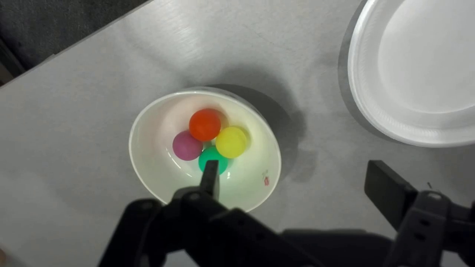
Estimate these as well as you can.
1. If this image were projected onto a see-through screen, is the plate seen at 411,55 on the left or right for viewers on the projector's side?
right
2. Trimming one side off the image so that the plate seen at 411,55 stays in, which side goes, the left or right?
left
